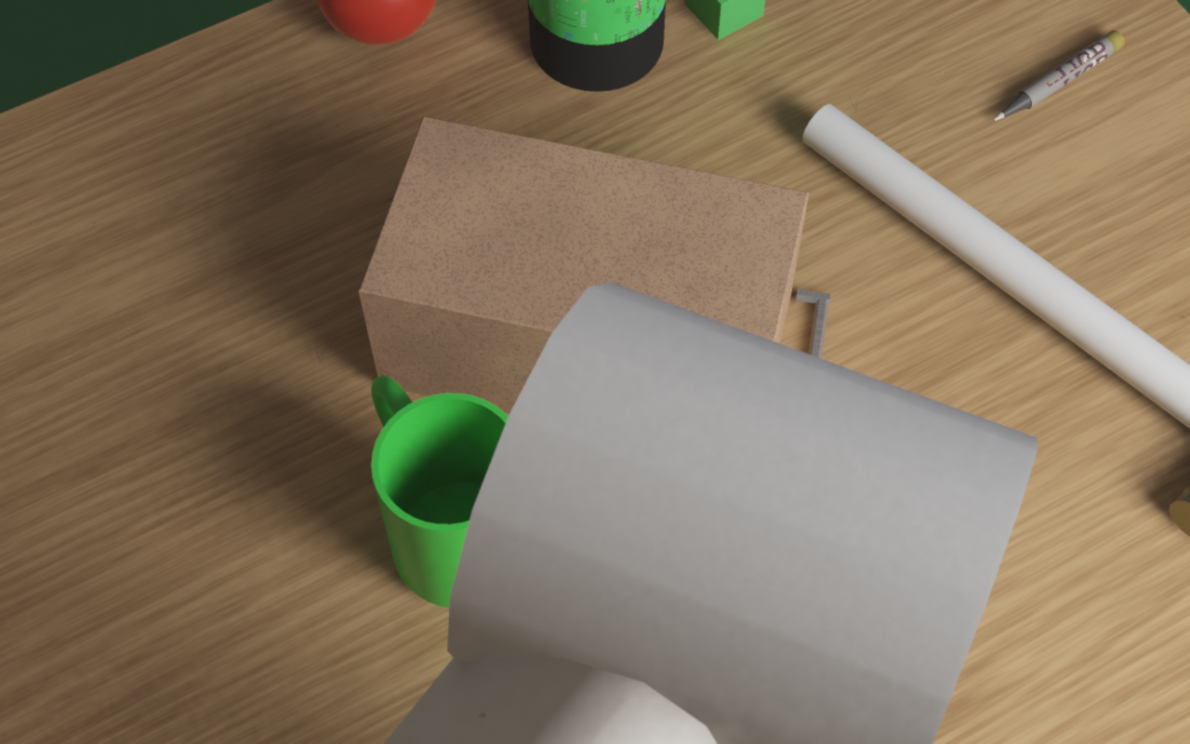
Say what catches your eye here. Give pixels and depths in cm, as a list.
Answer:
- mug (430, 479): 84.5 cm
- hex key (818, 318): 90.0 cm

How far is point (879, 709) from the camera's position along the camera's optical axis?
30.8 cm

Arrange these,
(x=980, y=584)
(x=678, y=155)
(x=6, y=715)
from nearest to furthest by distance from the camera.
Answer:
(x=980, y=584) → (x=6, y=715) → (x=678, y=155)

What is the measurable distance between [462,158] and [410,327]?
0.09 meters

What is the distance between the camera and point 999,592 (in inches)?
32.76

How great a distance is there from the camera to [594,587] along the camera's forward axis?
31.9cm

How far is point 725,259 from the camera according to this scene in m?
0.82

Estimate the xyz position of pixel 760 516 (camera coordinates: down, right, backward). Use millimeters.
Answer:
(26, 29, -312)

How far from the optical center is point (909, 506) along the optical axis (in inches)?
12.32

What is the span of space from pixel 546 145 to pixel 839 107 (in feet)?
0.67

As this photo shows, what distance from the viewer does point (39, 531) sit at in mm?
849

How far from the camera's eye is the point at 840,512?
31.2 cm

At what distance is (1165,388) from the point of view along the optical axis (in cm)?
86.2

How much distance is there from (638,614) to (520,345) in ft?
1.65

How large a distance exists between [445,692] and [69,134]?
27.59 inches

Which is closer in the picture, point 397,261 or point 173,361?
point 397,261

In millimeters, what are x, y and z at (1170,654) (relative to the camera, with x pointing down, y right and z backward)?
(131, 266, -817)

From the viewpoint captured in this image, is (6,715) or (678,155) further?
(678,155)
